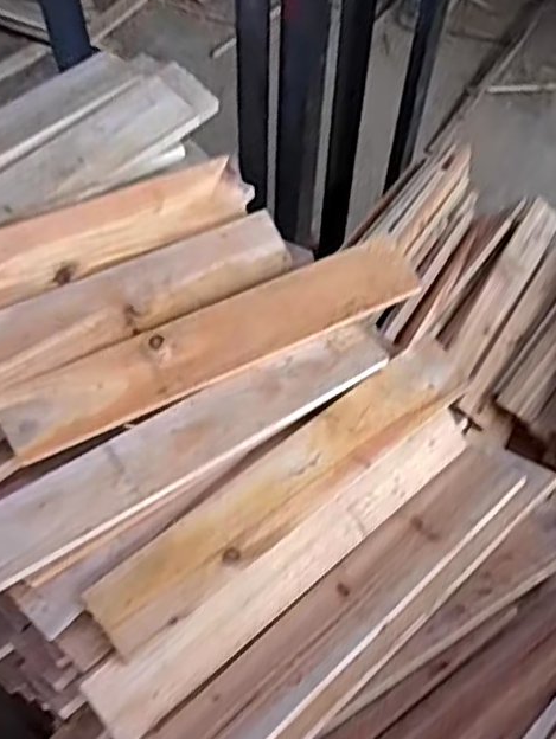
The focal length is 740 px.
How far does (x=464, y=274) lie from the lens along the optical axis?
1467 mm

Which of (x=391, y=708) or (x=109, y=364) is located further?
(x=109, y=364)

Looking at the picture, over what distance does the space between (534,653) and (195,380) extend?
1.445 ft

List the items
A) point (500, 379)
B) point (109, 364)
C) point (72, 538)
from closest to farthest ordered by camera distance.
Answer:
point (72, 538)
point (109, 364)
point (500, 379)

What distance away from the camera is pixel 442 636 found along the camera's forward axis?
739 millimetres

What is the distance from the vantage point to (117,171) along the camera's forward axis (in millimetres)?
830

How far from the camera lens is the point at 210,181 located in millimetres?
882

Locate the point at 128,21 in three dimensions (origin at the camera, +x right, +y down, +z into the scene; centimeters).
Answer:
(-50.3, -114.2, 257.3)

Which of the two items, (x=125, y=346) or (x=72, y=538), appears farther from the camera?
(x=125, y=346)

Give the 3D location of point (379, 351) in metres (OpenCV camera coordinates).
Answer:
(0.115, -0.017, 0.859)

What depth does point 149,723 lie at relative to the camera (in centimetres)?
67.2

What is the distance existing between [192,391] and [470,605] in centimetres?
36.6

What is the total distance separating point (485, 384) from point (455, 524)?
577mm

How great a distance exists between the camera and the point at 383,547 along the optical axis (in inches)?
31.16

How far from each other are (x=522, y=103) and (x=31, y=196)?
1.911 meters

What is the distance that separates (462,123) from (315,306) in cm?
165.3

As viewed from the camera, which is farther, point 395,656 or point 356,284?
point 356,284

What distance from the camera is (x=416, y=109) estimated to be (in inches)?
56.78

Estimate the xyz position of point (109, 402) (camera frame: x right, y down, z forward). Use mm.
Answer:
(-178, 36, 771)

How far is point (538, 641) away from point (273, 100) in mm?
773

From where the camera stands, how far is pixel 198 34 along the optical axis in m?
2.260

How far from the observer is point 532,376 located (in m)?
1.344

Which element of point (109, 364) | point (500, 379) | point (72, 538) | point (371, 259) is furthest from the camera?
point (500, 379)
